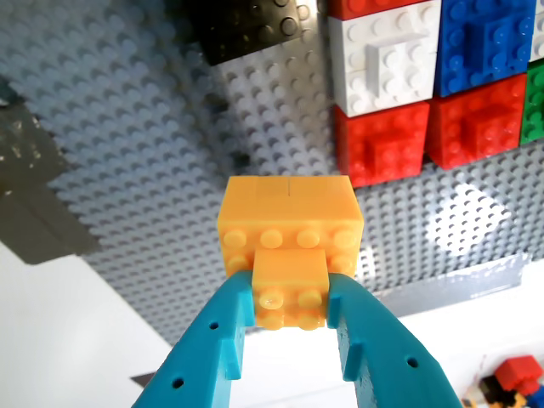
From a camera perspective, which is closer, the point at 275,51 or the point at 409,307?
the point at 275,51

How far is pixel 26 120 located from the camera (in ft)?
0.39

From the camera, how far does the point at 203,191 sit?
0.14 m

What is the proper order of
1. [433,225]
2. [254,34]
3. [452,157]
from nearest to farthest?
[254,34] < [452,157] < [433,225]

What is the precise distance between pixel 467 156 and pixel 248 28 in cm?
9.8

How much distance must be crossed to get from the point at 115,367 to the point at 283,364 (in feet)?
0.44

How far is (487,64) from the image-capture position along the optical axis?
0.10 m

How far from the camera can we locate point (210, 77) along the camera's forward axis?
4.54 inches

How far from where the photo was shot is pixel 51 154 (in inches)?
4.99

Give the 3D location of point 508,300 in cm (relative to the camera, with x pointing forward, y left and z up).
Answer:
(23.8, -18.6, -7.7)

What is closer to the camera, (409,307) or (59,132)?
(59,132)

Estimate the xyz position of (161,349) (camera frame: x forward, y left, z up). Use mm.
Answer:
(224, 85, -110)

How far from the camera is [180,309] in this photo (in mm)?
195

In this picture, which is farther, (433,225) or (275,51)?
(433,225)

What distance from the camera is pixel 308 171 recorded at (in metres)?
0.14

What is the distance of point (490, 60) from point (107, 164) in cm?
14.9

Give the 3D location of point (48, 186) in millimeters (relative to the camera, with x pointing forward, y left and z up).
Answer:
(135, 102, 7)

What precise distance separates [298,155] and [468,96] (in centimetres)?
6.8

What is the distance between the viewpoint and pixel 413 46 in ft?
0.29

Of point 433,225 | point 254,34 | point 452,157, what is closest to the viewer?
point 254,34

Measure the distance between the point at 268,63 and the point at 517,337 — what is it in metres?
0.33

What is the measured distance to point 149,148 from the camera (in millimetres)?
129
